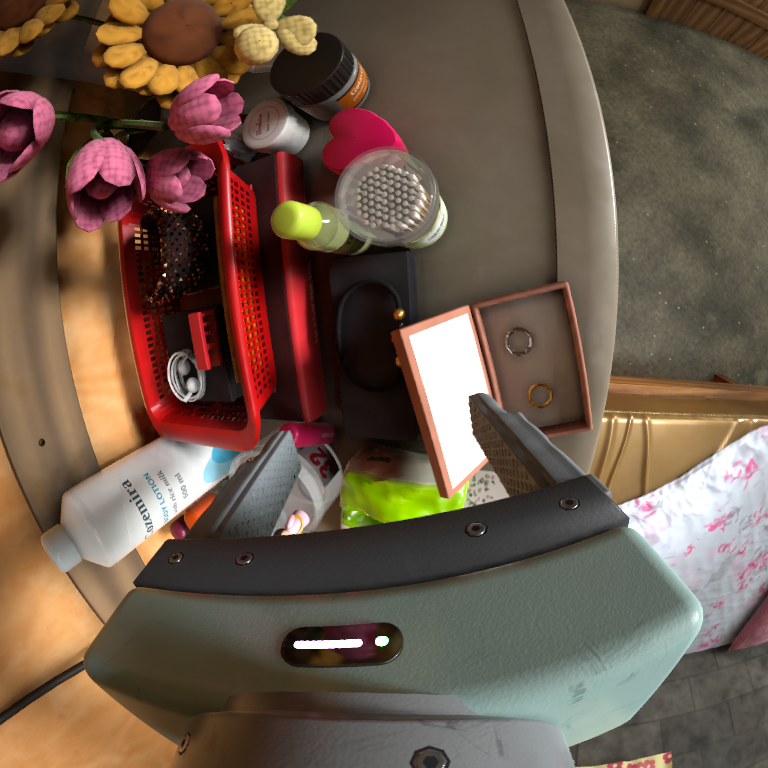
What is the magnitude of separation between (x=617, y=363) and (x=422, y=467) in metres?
1.171

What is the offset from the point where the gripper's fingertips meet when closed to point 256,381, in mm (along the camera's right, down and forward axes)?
(-94, -29, 62)

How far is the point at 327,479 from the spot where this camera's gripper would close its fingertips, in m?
0.146

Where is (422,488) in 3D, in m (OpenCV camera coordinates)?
(0.029, 0.078, 0.249)

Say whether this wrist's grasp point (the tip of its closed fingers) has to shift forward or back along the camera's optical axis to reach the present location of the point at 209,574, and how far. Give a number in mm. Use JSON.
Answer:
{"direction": "back", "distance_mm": 123}

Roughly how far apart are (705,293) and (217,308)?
1.520 m

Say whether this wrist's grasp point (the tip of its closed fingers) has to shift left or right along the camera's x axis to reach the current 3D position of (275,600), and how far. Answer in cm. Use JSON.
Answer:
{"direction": "left", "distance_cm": 1.8}

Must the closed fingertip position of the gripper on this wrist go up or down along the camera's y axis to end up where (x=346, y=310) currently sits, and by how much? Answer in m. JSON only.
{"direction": "up", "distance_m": 0.083}

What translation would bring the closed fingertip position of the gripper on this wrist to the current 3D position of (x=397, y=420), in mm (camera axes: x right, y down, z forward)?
(12, 2, 88)

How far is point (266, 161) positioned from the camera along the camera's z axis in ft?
0.750

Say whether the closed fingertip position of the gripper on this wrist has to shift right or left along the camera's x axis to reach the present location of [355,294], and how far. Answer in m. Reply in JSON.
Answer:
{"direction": "left", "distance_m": 0.020}

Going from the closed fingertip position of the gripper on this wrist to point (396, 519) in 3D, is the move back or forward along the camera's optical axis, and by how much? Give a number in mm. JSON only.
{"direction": "forward", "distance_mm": 63}

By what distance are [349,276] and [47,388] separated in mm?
276

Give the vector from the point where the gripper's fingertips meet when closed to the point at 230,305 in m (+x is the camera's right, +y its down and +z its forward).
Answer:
(-0.100, -0.079, 0.025)

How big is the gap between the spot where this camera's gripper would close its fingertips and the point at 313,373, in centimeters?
12.4

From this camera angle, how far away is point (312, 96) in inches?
7.39

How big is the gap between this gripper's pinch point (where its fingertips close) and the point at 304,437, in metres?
0.104

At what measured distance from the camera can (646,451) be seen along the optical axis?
706 millimetres

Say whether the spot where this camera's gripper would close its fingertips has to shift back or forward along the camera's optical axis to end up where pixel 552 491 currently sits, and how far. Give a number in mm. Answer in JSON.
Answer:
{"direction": "back", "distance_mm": 116}

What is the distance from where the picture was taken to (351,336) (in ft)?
0.861
